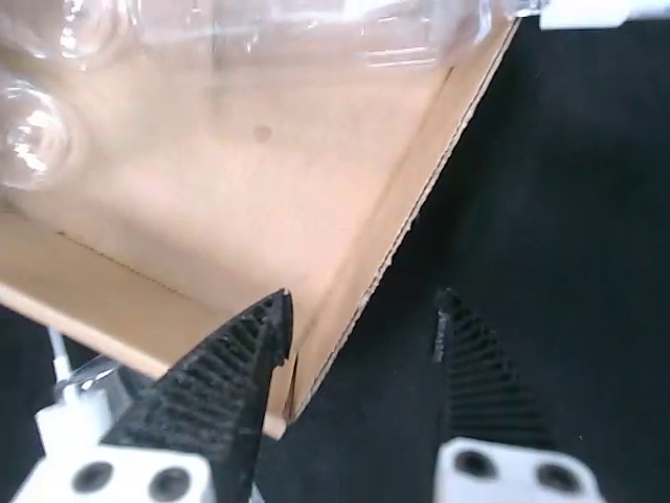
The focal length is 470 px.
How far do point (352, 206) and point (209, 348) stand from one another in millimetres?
86

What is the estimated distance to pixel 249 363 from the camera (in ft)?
0.35

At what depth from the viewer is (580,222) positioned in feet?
0.58

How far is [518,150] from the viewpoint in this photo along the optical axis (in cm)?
17.4

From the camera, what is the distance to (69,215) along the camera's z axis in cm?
17.9

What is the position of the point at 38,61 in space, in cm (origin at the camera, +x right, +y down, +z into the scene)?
(-10.2, -6.5, 16.8)

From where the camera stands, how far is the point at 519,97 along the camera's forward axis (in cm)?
17.1

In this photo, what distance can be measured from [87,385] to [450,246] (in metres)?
0.14

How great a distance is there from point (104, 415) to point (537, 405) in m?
0.14

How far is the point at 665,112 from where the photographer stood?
0.17m

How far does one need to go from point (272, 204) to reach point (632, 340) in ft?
0.48

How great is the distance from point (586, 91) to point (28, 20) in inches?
7.81

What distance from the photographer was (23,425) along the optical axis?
0.18 m

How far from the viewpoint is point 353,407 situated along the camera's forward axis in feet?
0.61

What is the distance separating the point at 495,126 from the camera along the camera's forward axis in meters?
0.17

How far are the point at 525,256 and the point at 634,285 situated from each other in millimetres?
43

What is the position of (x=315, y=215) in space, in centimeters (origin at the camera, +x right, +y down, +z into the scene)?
(-0.5, -1.1, 17.8)

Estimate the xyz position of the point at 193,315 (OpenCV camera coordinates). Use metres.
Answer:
(-0.049, 0.025, 0.171)
